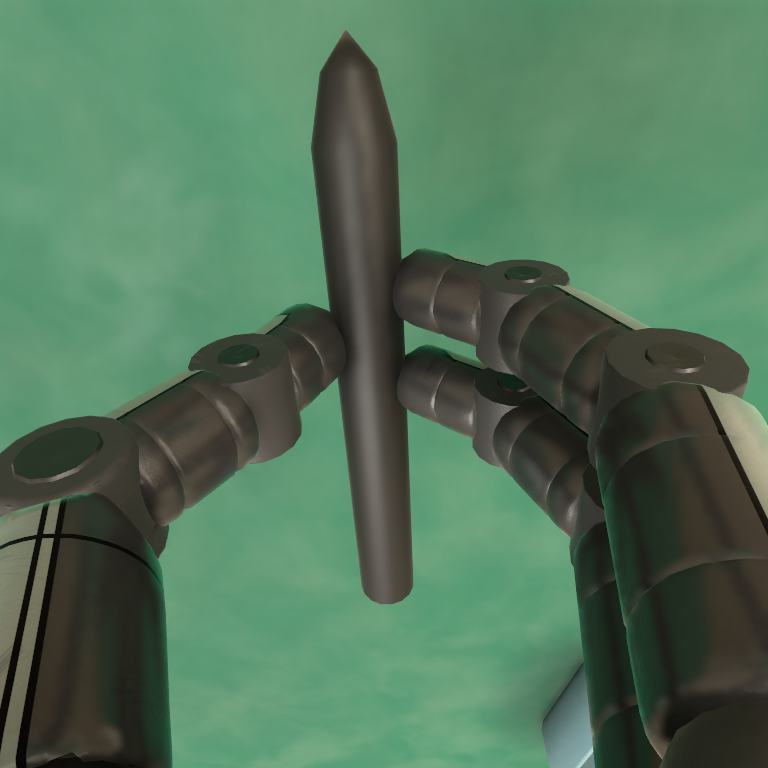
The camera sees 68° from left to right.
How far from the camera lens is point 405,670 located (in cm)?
32.5

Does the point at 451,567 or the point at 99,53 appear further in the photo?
the point at 451,567

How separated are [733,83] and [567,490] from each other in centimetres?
14.0

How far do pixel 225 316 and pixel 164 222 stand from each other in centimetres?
3.6

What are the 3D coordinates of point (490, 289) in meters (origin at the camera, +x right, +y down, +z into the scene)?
(0.018, -0.016, 0.099)

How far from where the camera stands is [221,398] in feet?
0.316

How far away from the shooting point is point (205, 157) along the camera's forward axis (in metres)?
0.172

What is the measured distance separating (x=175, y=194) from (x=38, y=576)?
0.143 m

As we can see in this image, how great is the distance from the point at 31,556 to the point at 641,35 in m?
0.182

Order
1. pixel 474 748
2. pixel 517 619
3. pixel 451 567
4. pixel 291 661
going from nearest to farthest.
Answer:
pixel 451 567
pixel 517 619
pixel 291 661
pixel 474 748

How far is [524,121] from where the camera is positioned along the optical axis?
0.546ft

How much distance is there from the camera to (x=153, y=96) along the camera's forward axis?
0.535 ft

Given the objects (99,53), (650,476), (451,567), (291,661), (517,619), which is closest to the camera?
(650,476)

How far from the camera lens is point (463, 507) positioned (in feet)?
0.830

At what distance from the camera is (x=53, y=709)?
2.03 inches

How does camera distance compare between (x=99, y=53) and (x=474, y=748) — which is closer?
(x=99, y=53)

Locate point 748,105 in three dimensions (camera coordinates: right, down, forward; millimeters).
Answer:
(104, -80, 164)

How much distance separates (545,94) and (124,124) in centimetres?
12.2

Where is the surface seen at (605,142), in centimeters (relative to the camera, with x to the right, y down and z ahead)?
(6.6, -7.2, 16.9)

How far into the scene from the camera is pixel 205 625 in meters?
0.302

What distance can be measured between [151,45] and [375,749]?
0.403 metres

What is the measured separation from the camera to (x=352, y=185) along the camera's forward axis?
102mm

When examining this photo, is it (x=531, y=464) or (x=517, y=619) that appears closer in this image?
(x=531, y=464)
